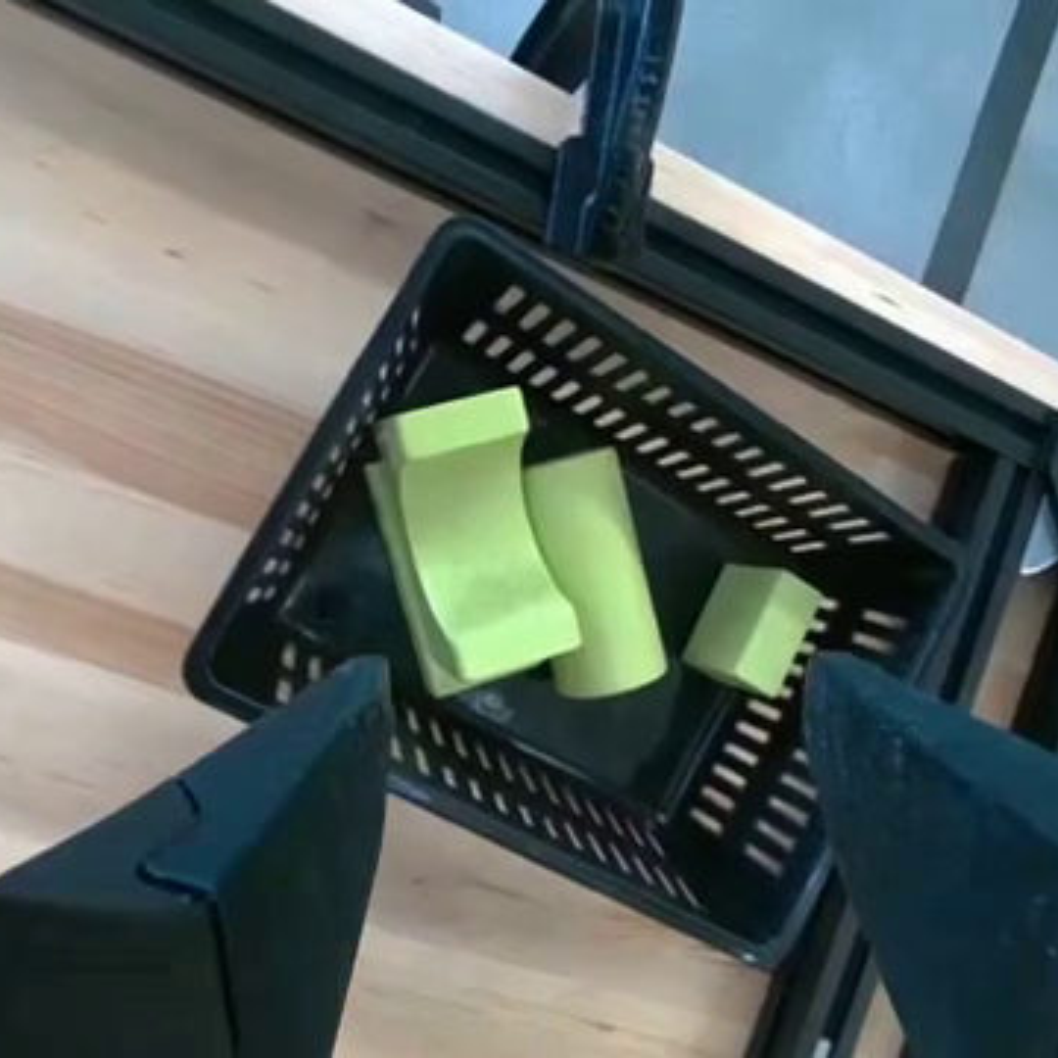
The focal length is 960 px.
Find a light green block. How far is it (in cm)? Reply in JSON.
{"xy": [756, 615], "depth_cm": 25.3}
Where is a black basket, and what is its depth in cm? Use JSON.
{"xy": [639, 789], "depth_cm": 27.1}
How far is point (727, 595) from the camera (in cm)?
26.8
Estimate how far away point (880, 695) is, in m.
0.092
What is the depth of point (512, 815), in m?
0.217
